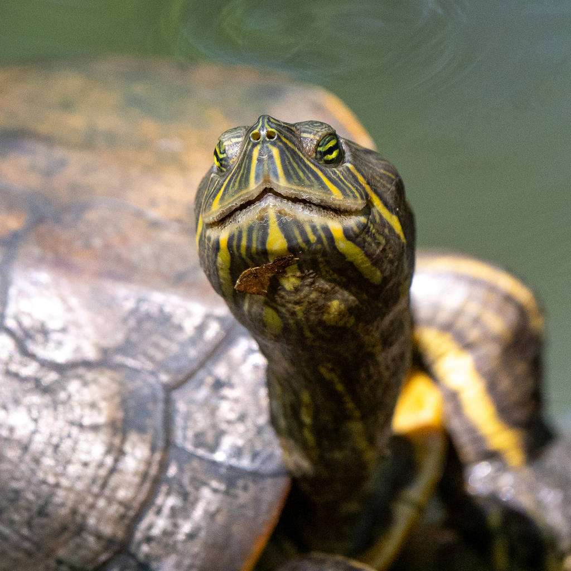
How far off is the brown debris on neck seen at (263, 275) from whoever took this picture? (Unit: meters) 0.147 m
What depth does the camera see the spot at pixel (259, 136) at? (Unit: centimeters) 14.3 cm
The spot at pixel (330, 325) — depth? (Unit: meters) 0.156 m
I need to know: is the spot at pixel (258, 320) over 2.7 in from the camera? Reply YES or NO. YES
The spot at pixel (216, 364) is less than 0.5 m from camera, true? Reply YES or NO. YES
